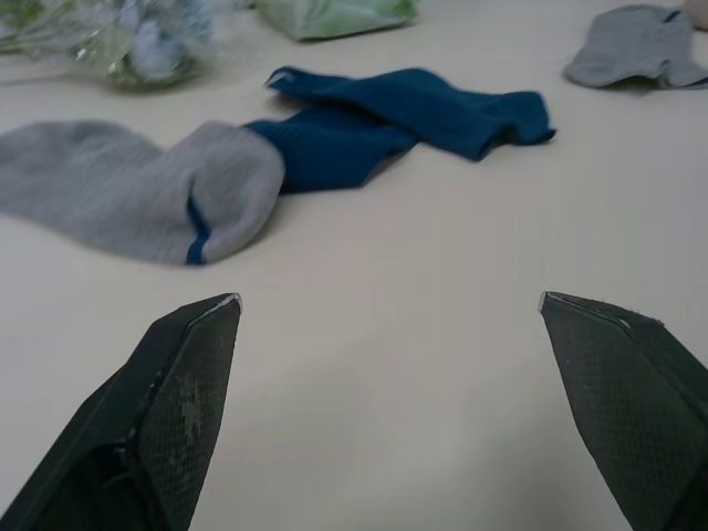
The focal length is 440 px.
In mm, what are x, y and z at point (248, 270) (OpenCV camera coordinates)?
(-43, 3, 188)

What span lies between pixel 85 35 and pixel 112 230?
22.7cm

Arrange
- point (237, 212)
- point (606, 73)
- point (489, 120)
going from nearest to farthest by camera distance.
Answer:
1. point (237, 212)
2. point (489, 120)
3. point (606, 73)

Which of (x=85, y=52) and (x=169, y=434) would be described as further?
(x=85, y=52)

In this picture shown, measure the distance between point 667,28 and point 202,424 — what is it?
1.620 ft

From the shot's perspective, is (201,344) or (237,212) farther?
(237,212)

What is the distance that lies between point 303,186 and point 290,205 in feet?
0.044

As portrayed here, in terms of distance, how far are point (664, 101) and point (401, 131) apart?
18.3cm

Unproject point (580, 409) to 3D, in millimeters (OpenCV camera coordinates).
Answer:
(46, 29, 86)

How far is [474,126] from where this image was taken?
0.846ft

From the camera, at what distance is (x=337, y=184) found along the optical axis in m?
0.232

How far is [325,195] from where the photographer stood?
0.230 metres

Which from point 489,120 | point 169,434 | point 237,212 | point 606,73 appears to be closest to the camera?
point 169,434

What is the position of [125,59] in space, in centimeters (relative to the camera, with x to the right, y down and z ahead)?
(-16.8, -15.3, 32.6)

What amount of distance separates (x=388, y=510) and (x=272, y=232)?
13.4 cm

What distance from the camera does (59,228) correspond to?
21.0 cm

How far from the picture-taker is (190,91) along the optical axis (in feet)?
1.182

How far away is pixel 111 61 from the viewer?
33.2cm

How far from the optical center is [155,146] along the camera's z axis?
0.884 ft

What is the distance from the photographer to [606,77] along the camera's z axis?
0.310 meters

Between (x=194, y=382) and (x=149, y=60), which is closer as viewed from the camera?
(x=194, y=382)

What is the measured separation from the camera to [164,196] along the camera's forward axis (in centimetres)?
19.9

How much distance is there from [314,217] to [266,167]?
33 mm
